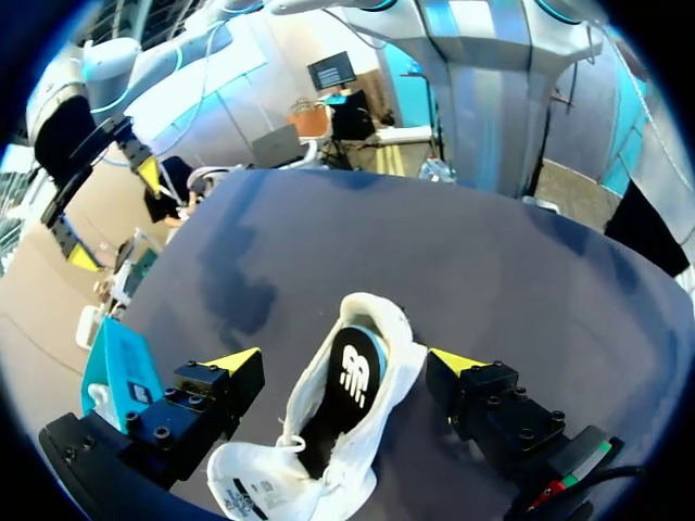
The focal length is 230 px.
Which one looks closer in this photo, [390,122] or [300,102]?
[300,102]

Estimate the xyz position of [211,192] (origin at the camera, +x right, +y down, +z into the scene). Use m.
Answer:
(-0.543, -0.296, 0.780)

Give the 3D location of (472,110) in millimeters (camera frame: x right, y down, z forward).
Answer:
(340, -417, 440)

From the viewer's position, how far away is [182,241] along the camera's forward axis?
62.4 centimetres

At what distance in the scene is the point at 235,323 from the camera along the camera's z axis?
1.161 ft

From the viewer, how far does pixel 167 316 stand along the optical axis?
1.425ft

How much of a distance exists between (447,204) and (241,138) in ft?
6.750

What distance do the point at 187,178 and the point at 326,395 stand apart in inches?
65.79

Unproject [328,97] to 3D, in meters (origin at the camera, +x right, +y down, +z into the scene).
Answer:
(-0.188, -1.823, 1.992)

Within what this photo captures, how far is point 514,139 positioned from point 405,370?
66.9cm

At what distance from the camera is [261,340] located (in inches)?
12.59

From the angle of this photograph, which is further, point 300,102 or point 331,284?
point 300,102

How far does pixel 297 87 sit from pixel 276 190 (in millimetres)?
2051

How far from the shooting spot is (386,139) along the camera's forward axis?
207.7 centimetres

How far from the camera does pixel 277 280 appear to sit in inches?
14.94

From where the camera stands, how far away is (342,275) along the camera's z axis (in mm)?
343

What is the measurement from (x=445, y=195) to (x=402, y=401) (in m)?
0.336

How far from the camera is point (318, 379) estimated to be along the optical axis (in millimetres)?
191

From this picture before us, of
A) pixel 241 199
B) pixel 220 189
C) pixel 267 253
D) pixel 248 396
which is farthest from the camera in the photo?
pixel 220 189

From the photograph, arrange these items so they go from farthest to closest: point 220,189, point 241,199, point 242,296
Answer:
point 220,189, point 241,199, point 242,296

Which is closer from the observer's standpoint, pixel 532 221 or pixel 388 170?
pixel 532 221

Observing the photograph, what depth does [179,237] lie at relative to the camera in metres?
0.657

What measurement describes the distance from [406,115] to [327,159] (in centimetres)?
101.5
